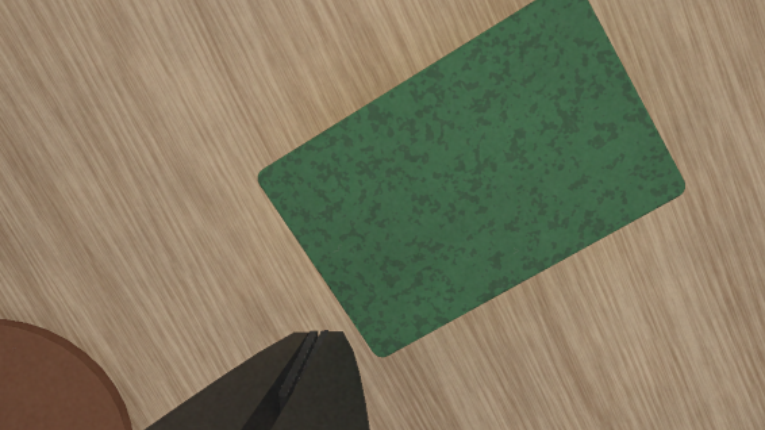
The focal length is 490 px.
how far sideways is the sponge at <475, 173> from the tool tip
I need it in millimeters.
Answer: 45mm right
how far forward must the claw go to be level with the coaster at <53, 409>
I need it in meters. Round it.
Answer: 0.04m
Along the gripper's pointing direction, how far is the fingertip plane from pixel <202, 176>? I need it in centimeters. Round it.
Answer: 5cm
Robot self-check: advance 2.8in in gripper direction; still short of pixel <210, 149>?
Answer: no
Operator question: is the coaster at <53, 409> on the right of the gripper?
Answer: no
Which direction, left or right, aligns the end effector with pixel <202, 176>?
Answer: left
